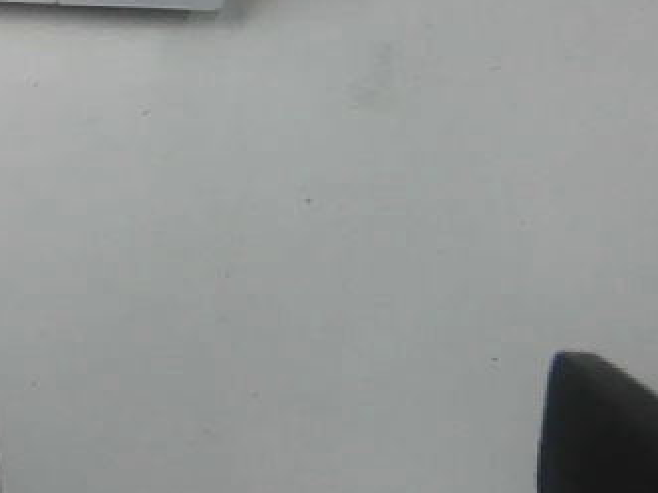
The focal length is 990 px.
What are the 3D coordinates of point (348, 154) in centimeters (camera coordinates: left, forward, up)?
(-1.0, 47.5, 4.4)

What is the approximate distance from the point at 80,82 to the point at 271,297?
0.17 m

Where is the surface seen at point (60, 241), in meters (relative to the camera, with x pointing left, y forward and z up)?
(0.121, 0.441, 0.002)

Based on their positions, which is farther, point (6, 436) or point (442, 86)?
point (442, 86)

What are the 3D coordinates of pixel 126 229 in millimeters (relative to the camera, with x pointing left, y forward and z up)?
(92, 445, 8)

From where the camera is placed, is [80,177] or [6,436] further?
[80,177]

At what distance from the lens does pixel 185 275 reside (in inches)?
16.98

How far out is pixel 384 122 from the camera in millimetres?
488

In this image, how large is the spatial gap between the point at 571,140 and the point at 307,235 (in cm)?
13.9

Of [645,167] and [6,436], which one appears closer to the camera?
[6,436]

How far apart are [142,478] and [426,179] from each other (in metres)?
0.19

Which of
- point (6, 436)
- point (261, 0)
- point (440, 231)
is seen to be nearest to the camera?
point (6, 436)

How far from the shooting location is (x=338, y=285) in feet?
1.41

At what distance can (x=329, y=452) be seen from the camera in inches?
15.21

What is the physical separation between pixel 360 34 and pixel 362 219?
0.405 feet

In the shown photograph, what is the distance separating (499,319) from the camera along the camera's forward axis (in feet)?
1.39

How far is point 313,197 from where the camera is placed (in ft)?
1.50

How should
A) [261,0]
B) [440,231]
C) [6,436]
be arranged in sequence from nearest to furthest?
[6,436], [440,231], [261,0]

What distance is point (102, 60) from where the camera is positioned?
1.672ft

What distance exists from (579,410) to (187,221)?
1.136 ft

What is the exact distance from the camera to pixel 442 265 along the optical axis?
17.26 inches

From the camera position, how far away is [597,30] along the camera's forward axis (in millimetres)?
528

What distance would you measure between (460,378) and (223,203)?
0.435ft
